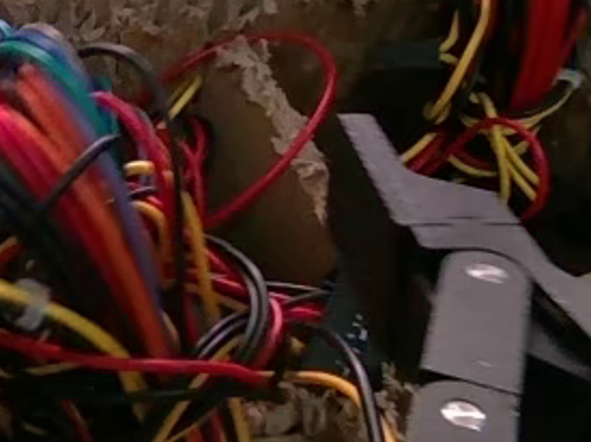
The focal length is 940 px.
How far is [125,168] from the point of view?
16.5 centimetres

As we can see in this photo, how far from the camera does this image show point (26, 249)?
6.09 inches

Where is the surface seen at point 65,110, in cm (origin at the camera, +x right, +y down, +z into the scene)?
(-3.9, -1.9, 15.6)

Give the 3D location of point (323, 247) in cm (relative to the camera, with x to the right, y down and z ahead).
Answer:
(0.4, 0.5, 18.8)

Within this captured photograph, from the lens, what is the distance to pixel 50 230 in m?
0.150

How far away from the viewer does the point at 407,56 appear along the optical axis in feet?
0.751

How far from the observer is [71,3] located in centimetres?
18.7

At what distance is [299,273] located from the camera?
193 mm

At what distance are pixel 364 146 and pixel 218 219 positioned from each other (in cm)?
5.7

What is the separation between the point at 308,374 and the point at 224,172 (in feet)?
0.190

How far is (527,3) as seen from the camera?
20.3 cm

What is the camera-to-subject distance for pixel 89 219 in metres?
0.151

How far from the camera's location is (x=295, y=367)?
0.169 m

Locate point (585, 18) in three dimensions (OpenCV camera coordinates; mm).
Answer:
(59, -43, 211)

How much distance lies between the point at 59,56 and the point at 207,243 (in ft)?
0.148
